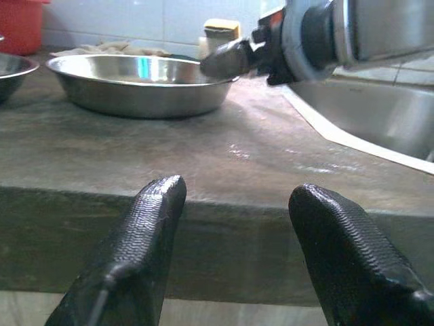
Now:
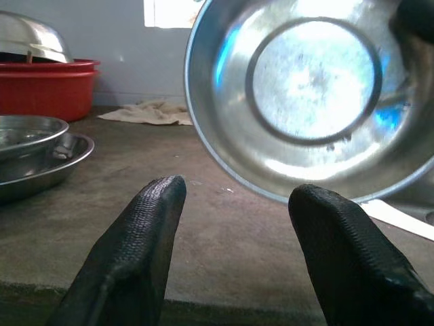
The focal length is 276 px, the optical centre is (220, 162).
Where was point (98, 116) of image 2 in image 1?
[50, 53]
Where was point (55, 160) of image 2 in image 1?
out of view
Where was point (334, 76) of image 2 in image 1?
out of view
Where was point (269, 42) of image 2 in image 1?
out of view
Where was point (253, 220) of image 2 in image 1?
[215, 138]
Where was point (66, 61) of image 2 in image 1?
out of view
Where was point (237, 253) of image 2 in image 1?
[195, 163]
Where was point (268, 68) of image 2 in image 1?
out of view
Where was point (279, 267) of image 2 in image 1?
[239, 174]
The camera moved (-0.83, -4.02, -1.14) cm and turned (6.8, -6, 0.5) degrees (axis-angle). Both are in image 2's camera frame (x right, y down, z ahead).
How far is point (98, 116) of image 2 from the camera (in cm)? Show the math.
Match in image 1: (50, 53)
Lens distortion: small
Corrected for the turn = (50, 53) rotated by (-6.8, 6, -0.5) degrees = (92, 95)
Shift in y = 95 - 116 = -21 px
Pixels from centre = 95 - 162 = -67 px
Depth = (focal length * move down - pixels from centre * move ahead) / shift = (276 * (-4.02) - (-67) * (-1.14)) / (-21) = (-1109.52 - 76.38) / (-21) = -1185.9 / (-21) = 56.5 cm
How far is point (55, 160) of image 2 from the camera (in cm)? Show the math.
Match in image 1: out of view, so can't triangulate
Estimated depth ~ 25.5 cm
